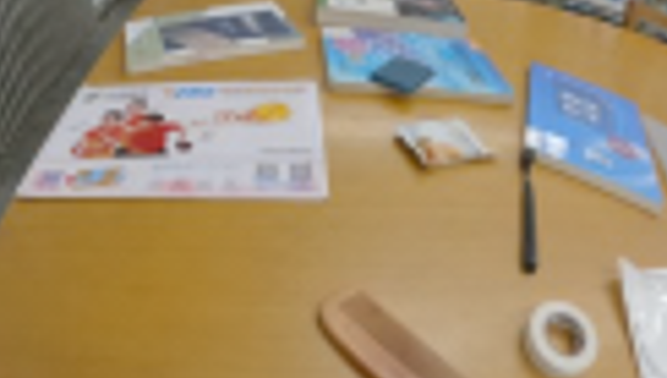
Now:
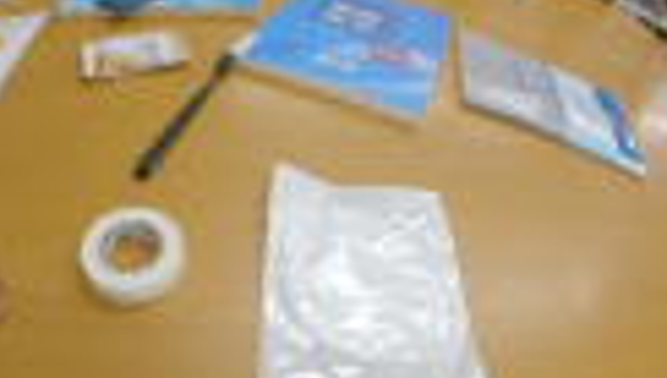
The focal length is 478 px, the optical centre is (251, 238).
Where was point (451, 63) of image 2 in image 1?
[652, 151]
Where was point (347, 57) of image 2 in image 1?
[603, 152]
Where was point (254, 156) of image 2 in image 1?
[587, 247]
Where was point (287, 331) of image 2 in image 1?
out of view
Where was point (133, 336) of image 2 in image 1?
out of view
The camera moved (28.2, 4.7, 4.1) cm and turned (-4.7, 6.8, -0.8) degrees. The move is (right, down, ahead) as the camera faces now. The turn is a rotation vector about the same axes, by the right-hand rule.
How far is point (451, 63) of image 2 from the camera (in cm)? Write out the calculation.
Same point in image 1: (652, 151)
Lens distortion: too large to triangulate
Estimated depth ~ 51.9 cm
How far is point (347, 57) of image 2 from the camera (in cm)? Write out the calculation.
Same point in image 1: (603, 152)
Lens distortion: too large to triangulate
Estimated depth ~ 47.6 cm
